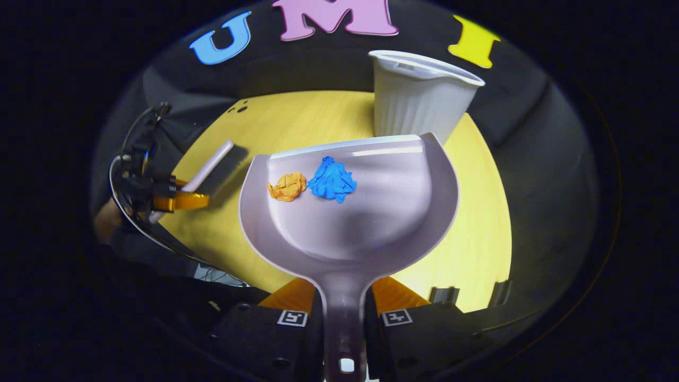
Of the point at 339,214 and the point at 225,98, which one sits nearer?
the point at 339,214

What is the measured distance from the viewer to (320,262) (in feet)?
0.454

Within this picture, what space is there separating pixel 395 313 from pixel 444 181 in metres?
0.122

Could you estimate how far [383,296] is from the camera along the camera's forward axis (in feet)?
0.283

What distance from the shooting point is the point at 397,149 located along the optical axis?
0.173m

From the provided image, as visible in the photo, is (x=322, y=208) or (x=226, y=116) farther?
(x=226, y=116)

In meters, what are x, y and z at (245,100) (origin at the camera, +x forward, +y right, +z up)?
(0.595, -0.455, 0.517)

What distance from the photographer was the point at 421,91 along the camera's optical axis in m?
0.159

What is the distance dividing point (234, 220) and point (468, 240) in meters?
0.448

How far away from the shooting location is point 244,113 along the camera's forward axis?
0.512 meters

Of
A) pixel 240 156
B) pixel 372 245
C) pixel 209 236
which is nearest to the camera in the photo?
pixel 372 245

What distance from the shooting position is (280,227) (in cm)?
16.9

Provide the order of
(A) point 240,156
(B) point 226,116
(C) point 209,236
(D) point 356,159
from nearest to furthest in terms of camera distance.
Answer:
(D) point 356,159 < (C) point 209,236 < (A) point 240,156 < (B) point 226,116

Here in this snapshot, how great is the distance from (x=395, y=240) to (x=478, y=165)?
0.347 m

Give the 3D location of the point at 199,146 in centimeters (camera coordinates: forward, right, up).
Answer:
(45.5, -54.1, 21.1)

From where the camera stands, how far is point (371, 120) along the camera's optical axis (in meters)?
0.411

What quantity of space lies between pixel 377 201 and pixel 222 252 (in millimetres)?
312

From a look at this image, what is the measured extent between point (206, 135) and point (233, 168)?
36.1 centimetres

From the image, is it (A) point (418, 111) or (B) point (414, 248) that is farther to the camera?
(A) point (418, 111)

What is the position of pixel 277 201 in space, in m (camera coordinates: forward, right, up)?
(0.185, -0.072, -0.009)

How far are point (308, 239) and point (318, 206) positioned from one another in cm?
4.0

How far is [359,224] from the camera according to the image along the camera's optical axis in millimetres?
157

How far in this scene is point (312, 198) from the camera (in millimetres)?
181
